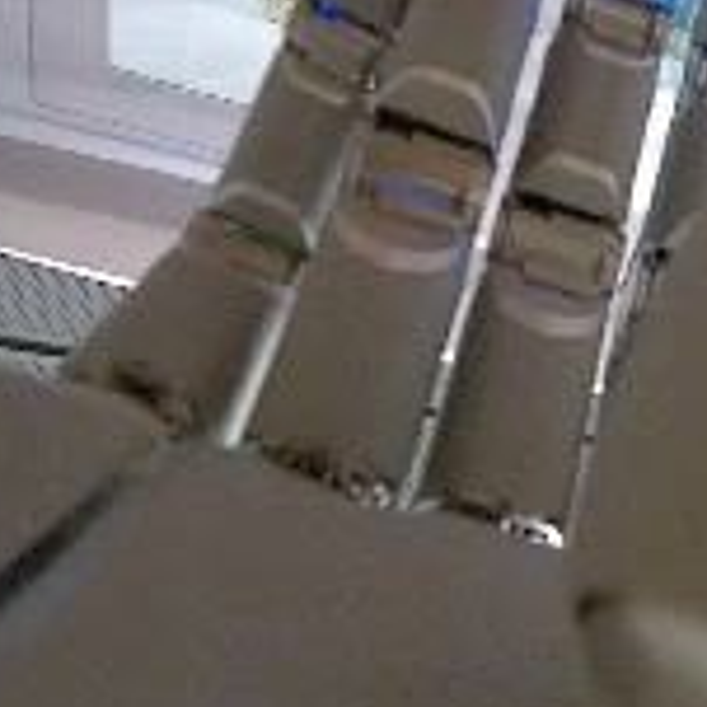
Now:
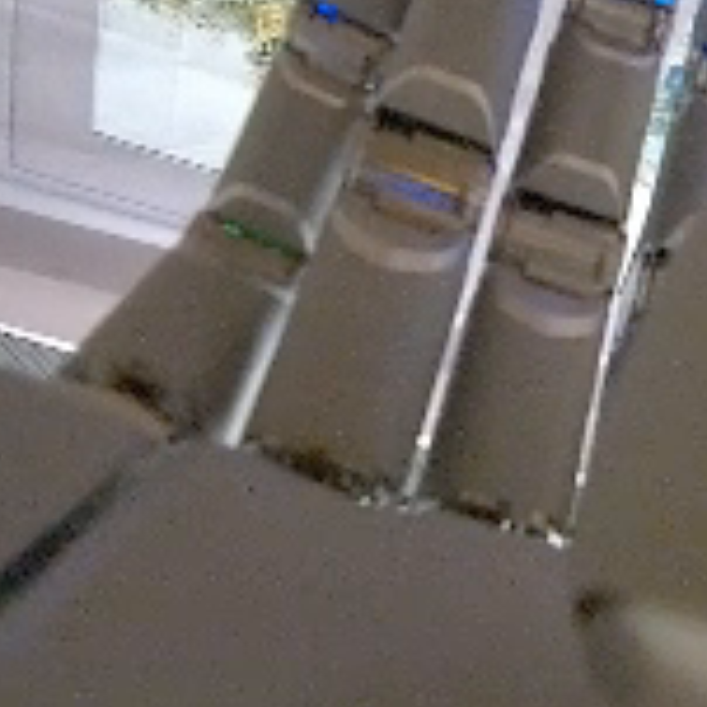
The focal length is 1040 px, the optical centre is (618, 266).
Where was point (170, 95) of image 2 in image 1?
[185, 30]
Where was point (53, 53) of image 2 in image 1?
out of view
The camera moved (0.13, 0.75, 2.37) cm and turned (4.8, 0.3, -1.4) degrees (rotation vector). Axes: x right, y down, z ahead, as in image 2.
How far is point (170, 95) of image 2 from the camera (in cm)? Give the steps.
Match in image 1: (185, 30)
Lens distortion: small, but non-square pixels can throw off triangulation
Depth ≈ 67.4 cm
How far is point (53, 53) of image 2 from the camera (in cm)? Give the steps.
Match in image 1: out of view, so can't triangulate
Depth ≈ 65.3 cm
